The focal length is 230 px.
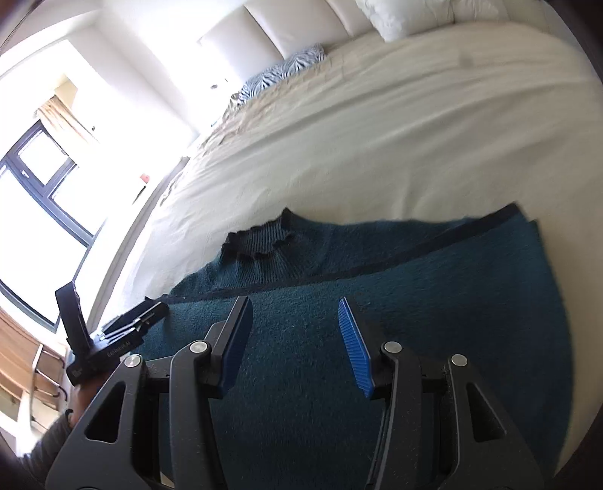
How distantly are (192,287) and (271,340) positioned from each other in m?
0.146

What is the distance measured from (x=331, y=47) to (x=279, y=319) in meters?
1.426

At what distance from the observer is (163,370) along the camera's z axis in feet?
0.210

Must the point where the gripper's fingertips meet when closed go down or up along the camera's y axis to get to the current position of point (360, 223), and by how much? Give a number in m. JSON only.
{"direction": "up", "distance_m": 0.053}

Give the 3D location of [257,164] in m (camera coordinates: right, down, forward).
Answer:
(-0.066, -0.132, 0.370)

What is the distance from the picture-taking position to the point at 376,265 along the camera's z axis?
15.2 cm

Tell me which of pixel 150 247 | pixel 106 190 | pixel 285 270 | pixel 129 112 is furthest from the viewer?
pixel 106 190

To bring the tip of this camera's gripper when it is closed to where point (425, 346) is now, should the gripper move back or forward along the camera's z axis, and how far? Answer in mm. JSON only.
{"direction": "back", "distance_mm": 24}

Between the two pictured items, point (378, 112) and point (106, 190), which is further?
point (106, 190)

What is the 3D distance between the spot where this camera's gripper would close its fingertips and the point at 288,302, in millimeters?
45

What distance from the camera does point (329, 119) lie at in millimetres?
334

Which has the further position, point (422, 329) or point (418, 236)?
point (418, 236)

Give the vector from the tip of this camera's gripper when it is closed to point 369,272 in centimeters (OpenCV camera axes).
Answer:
(4.8, -1.7, 2.2)

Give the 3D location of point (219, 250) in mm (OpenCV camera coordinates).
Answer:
(-93, 7, 268)

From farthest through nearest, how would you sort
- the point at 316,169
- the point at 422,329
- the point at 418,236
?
1. the point at 316,169
2. the point at 418,236
3. the point at 422,329

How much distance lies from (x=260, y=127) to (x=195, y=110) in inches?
65.80

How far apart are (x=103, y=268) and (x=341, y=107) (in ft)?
5.287

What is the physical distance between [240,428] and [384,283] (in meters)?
0.147

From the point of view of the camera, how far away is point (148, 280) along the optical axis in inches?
13.99

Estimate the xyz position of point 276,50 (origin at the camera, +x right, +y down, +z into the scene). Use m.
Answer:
(-0.131, -1.184, 1.060)

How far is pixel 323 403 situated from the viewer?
11.5cm

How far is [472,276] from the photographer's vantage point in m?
0.109

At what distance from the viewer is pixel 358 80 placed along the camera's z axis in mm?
402

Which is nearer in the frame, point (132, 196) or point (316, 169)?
point (316, 169)

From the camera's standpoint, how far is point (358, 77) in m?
0.422

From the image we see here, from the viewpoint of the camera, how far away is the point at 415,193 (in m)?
0.164

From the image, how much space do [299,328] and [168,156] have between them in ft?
6.817
